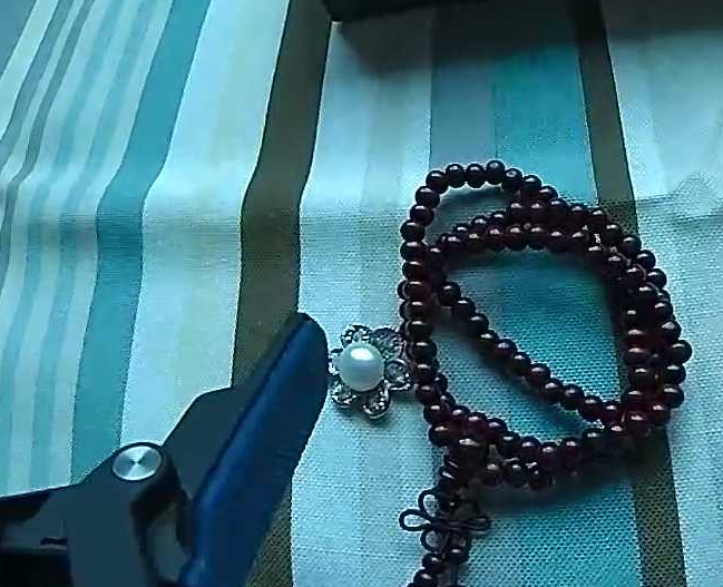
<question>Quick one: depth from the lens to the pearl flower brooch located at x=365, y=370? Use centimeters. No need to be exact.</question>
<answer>Maybe 15 cm.</answer>
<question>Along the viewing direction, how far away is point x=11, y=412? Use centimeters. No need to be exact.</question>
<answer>The camera is 18 cm from point x=11, y=412.</answer>
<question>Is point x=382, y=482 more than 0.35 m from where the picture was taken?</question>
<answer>no</answer>
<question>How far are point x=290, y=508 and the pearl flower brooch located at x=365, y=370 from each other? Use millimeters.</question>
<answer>Just about 36 mm.</answer>
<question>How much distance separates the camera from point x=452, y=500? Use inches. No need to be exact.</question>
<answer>Its depth is about 5 in.</answer>
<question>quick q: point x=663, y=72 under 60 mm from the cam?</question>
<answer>no</answer>
